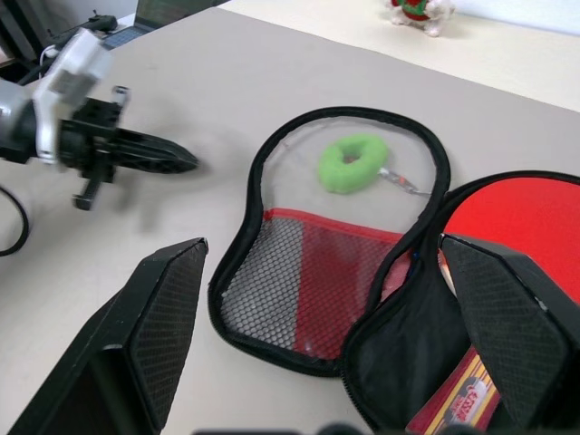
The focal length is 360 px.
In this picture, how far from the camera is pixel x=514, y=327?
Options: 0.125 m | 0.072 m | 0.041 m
0.072 m
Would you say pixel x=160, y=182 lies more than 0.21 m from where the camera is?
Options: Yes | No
Yes
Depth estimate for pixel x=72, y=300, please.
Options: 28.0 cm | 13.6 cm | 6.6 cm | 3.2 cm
28.0 cm
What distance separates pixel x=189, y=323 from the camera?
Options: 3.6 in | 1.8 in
3.6 in
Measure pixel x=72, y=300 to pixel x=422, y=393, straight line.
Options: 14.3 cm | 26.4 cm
26.4 cm
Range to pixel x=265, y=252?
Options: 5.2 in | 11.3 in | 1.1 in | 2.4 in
11.3 in
